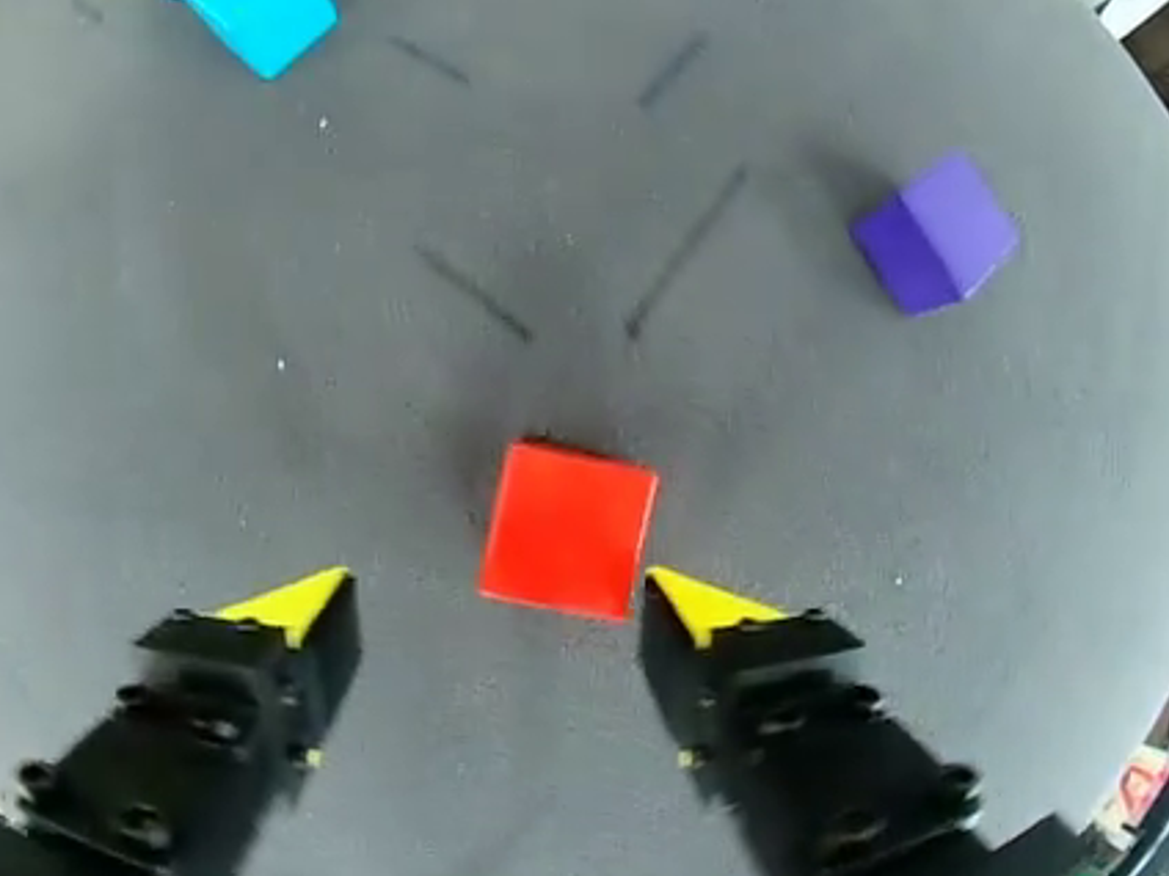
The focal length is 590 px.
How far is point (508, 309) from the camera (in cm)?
14.0
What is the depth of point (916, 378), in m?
0.134
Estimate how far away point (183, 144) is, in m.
0.150
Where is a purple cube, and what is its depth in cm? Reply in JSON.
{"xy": [936, 230], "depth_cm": 10.7}
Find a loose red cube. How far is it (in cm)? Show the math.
Location: (572, 527)
Opposite edges: (492, 516), (644, 546)
Size in pixels = sqrt((644 - 492)^2 + (546 - 516)^2) = 155 px
Actual size: about 2.9 cm
Distance from the camera = focal length * actual size / size in pixels = 590 * 2.9 / 155 = 11.0 cm
